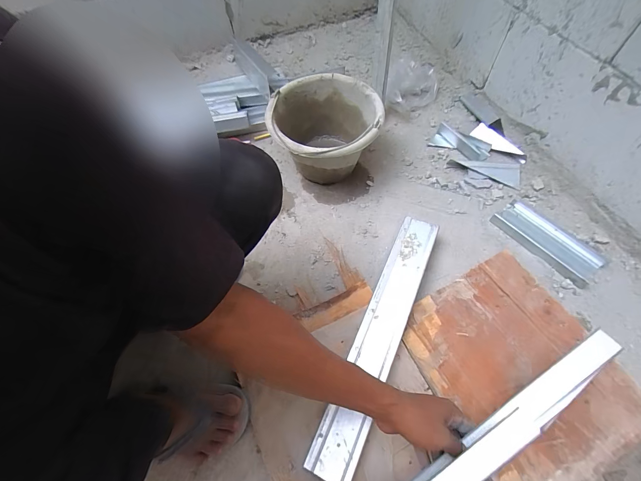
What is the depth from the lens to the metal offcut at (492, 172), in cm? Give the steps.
Edges: (451, 160), (520, 166)
Physical size parallel to the image plane ~ 17.3 cm
Size in the image = sqrt((520 - 451)**2 + (166 - 160)**2) = 69 px
Focal length ~ 290 px
Distance = focal length * physical size / size in the image = 290 * 17.3 / 69 = 72.7 cm
